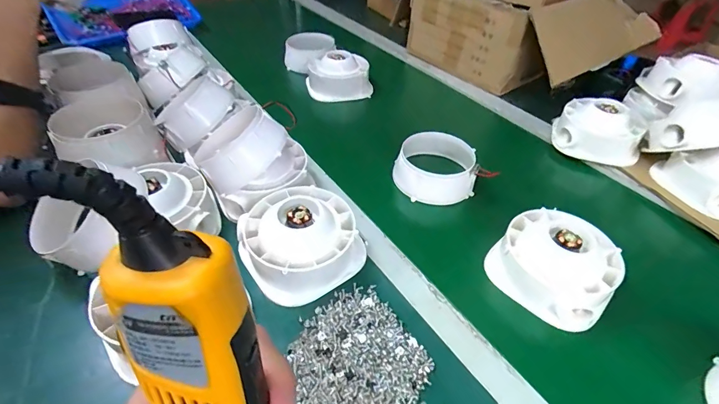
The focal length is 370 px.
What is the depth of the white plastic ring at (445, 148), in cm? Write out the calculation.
Endpoints: (392, 168), (478, 168)
Real size: about 13.2 cm
Size in pixels = 478 - 392 = 86 px
Depth = focal length * real size / size in pixels = 370 * 13.2 / 86 = 56.8 cm
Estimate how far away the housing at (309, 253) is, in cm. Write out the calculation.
Endpoints: (250, 273), (351, 209)
Real size: about 14.2 cm
Size in pixels = sqrt((351 - 250)^2 + (273 - 209)^2) = 120 px
Depth = focal length * real size / size in pixels = 370 * 14.2 / 120 = 43.8 cm
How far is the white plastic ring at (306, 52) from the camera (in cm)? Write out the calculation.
Endpoints: (285, 48), (335, 48)
Real size: about 11.5 cm
Size in pixels = 335 - 285 = 50 px
Depth = focal length * real size / size in pixels = 370 * 11.5 / 50 = 85.1 cm
